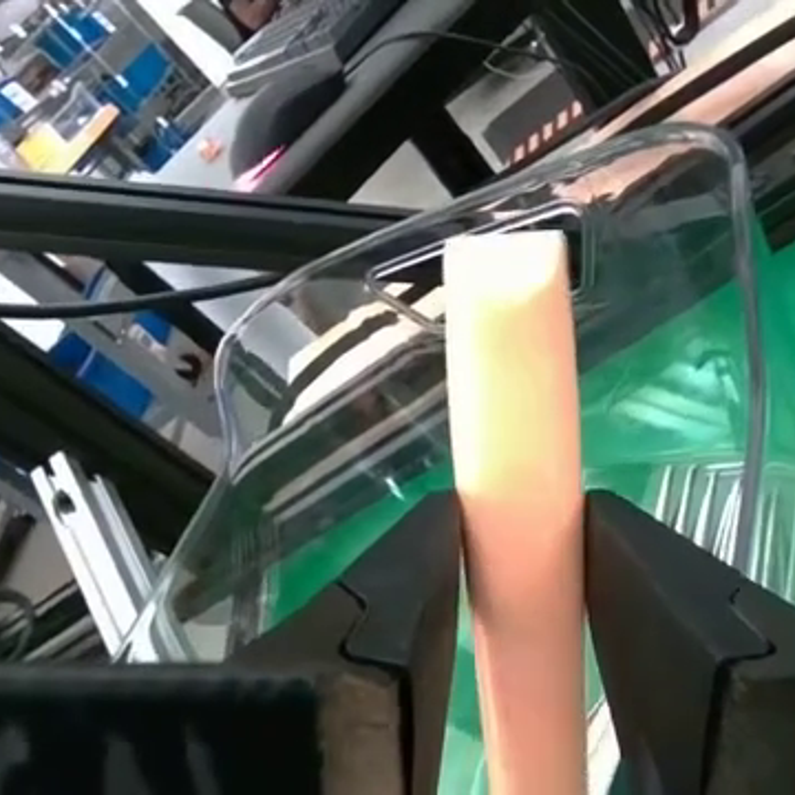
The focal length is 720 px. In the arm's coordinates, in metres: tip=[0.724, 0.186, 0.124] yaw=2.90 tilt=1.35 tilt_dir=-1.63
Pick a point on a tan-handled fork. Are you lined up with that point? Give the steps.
Tan-handled fork: at (511, 398)
Where the gripper would land if it went straight down: (786, 777)
Error right in the image ≈ 0.015 m, after correcting for the viewing angle (in raw pixels, the point is left of the landing spot)
Error up in the image ≈ -0.001 m
Image right, in the arm's axes = (cos(yaw), sin(yaw)) = (cos(2.90), sin(2.90)) = (-0.971, 0.239)
Image up, in the arm's axes = (-sin(yaw), cos(yaw)) = (-0.239, -0.971)
Move = error right × image right + error up × image up = 0.015 × (-0.971, 0.239) + (-0.001) × (-0.239, -0.971) = (-0.014, 0.005) m
New position = tip + move = (0.724, 0.186) + (-0.014, 0.005) = (0.710, 0.191) m
Distance to move = √((-0.014)² + 0.005²) = 0.015 m
Lined up (within 0.02 m)? 0.015 < 0.02, so yes
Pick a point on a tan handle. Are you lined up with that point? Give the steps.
Tan handle: at (511, 553)
Where the gripper would land if it went straight down: (786, 777)
Error right in the image ≈ 0.004 m
Error up in the image ≈ -0.011 m, after correcting for the viewing angle (in raw pixels, the point is above the landing spot)
Image right, in the arm's axes = (cos(yaw), sin(yaw)) = (cos(2.90), sin(2.90)) = (-0.971, 0.239)
Image up, in the arm's axes = (-sin(yaw), cos(yaw)) = (-0.239, -0.971)
Move = error right × image right + error up × image up = 0.004 × (-0.971, 0.239) + (-0.011) × (-0.239, -0.971) = (-0.001, 0.012) m
New position = tip + move = (0.724, 0.186) + (-0.001, 0.012) = (0.723, 0.198) m
Distance to move = √((-0.001)² + 0.012²) = 0.012 m
Lined up (within 0.02 m)? 0.012 < 0.02, so yes
